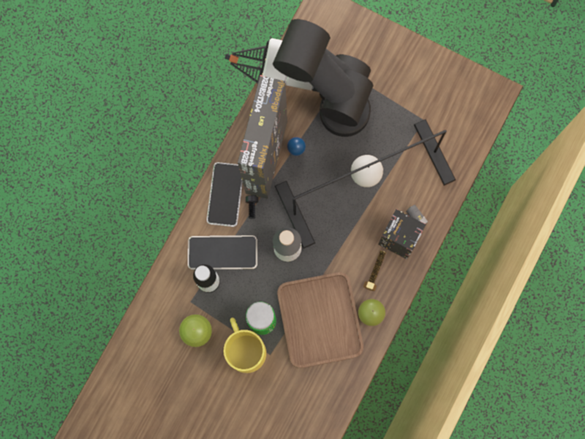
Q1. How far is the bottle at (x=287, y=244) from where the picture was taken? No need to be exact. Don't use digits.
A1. Two hundred thirteen centimetres

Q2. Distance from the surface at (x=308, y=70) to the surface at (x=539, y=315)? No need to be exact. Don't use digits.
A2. One hundred thirty-nine centimetres

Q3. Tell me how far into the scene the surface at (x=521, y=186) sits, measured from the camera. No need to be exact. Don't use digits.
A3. Two hundred eighty-two centimetres

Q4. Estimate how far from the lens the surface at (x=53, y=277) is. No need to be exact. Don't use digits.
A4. Three hundred eight centimetres

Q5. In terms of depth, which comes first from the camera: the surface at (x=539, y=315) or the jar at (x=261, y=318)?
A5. The jar at (x=261, y=318)

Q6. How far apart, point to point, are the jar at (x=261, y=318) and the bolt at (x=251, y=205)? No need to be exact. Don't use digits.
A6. Twenty-nine centimetres

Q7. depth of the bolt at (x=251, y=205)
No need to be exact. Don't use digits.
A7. Two hundred twenty-eight centimetres

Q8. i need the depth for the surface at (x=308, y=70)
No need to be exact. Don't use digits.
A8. Two hundred two centimetres

